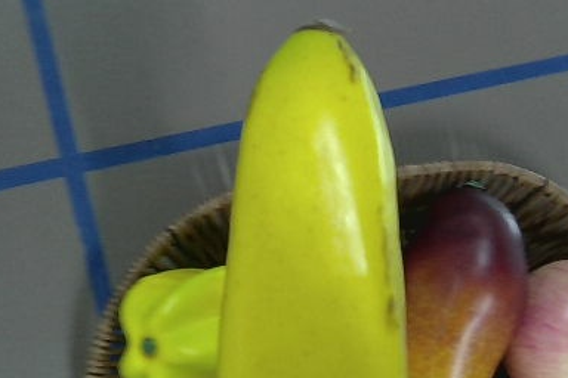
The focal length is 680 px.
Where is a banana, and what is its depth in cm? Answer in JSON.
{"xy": [312, 335], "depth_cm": 12.6}
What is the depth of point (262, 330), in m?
0.130
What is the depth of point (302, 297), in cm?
12.7
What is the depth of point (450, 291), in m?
0.320
